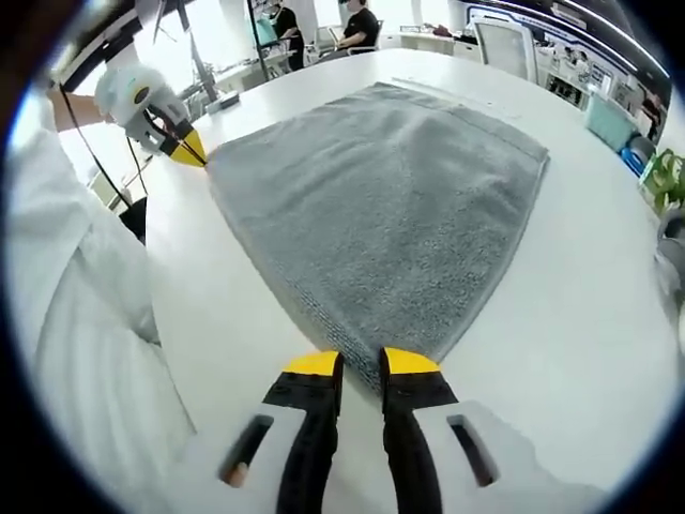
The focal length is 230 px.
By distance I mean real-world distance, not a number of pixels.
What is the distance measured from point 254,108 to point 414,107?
35.6 centimetres

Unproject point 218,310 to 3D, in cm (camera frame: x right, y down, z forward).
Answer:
(-10.5, 4.7, 14.8)

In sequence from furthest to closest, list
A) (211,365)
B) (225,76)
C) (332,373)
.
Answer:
(225,76)
(211,365)
(332,373)

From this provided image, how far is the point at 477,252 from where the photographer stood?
14.4 centimetres

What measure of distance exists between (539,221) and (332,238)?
18.8 centimetres

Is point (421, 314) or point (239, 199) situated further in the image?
point (239, 199)

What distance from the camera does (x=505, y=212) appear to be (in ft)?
0.523

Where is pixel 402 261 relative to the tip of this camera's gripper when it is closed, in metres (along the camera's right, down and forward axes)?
(0.021, -0.047, 0.020)

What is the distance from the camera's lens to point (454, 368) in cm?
10.9

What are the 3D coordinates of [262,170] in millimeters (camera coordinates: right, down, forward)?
(-105, -90, 233)

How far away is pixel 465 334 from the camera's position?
11.8cm

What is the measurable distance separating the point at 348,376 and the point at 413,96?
0.409 meters

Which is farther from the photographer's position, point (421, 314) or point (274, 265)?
point (274, 265)

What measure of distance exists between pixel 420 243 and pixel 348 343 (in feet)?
0.270

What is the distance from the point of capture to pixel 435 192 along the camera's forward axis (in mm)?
178

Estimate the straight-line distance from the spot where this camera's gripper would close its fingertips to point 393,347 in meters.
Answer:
0.014

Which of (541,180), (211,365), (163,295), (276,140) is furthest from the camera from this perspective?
(276,140)

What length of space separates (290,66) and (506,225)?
2711 millimetres

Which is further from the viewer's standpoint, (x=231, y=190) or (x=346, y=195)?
(x=231, y=190)

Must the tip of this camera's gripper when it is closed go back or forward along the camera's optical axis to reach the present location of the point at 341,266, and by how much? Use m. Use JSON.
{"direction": "forward", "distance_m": 0.025}

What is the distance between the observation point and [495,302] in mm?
126

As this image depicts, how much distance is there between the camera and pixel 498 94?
346 millimetres

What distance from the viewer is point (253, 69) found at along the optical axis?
1.457 meters

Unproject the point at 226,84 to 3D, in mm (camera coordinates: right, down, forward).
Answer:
(-1202, -1554, 1438)

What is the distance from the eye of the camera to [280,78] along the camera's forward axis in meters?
0.580

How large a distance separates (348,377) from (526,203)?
0.207 m

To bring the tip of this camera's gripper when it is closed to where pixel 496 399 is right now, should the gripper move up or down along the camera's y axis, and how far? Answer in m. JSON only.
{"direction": "down", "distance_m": 0.034}
